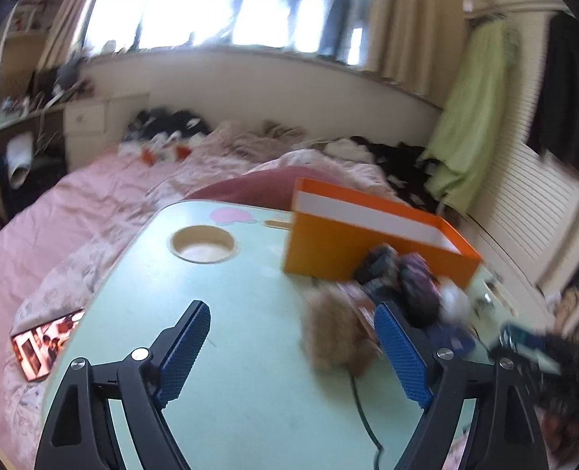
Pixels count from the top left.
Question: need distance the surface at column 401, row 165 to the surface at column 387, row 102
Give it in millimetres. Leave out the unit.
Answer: 393

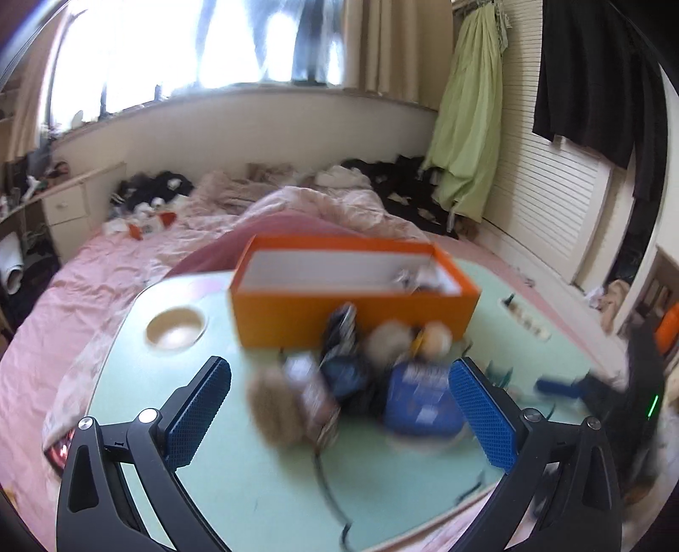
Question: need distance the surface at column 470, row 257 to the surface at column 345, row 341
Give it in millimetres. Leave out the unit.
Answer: 878

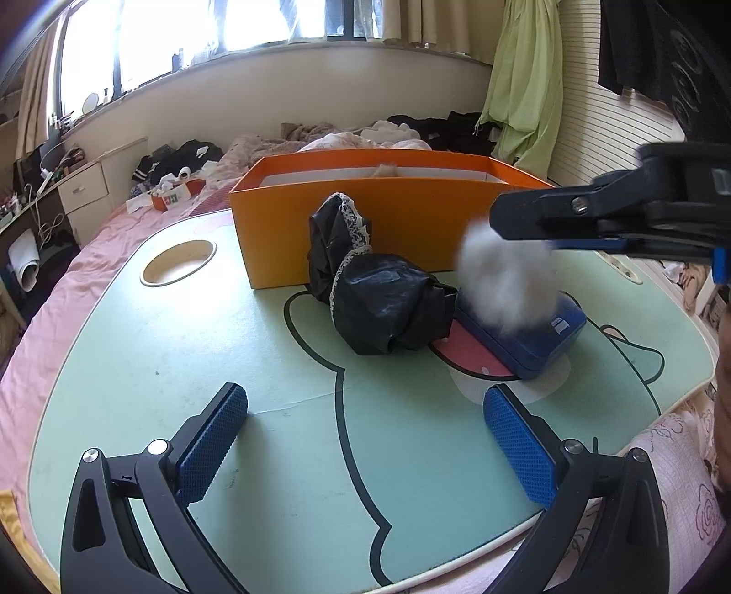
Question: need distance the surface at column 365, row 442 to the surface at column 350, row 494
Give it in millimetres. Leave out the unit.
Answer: 22

